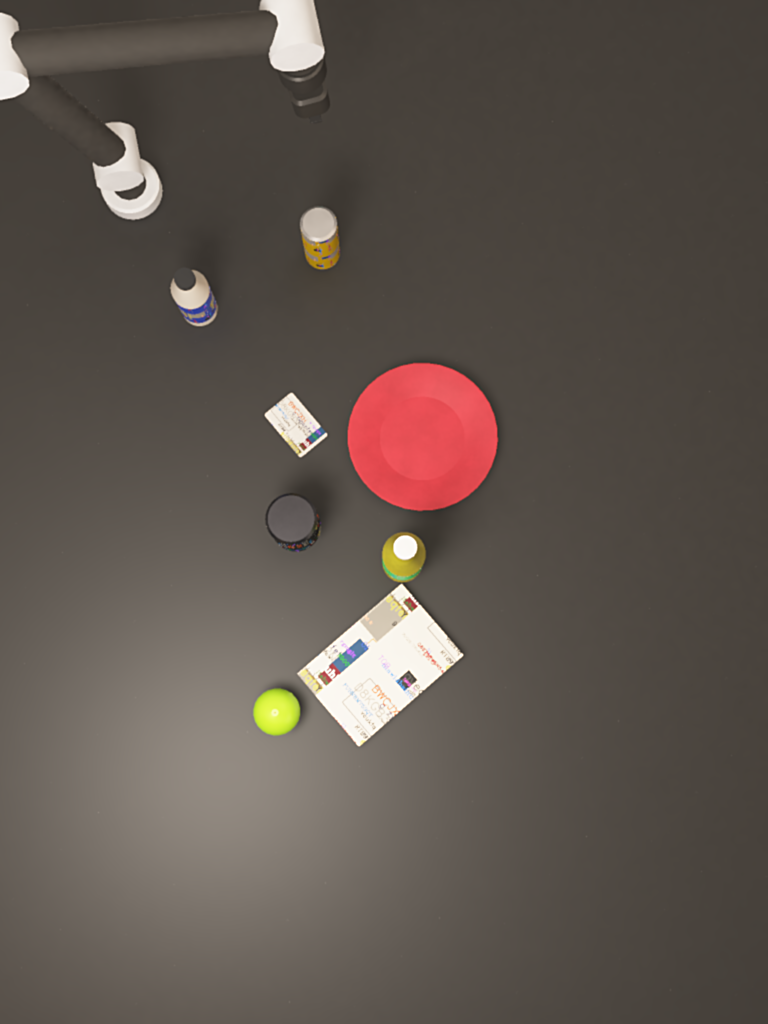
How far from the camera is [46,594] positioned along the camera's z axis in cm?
187.1

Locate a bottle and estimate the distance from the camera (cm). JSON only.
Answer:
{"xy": [403, 557], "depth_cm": 164.7}

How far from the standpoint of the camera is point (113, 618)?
1867 millimetres

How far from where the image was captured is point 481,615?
186.8cm

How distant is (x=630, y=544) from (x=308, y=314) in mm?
601

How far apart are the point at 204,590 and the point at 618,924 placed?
775 mm

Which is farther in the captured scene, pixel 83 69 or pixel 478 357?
pixel 478 357

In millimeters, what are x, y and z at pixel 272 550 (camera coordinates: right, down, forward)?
(-167, 58, 1880)

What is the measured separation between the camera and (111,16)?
1.985 m

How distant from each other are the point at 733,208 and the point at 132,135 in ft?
3.011

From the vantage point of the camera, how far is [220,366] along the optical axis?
1.915 metres

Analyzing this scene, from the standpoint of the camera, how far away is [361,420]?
1889 millimetres

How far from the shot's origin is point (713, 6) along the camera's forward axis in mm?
1990

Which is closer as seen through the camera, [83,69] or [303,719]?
[83,69]

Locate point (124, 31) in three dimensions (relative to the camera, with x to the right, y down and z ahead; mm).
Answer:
(-309, -573, 1497)

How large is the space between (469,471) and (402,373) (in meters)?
0.180

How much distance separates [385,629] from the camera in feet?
6.078
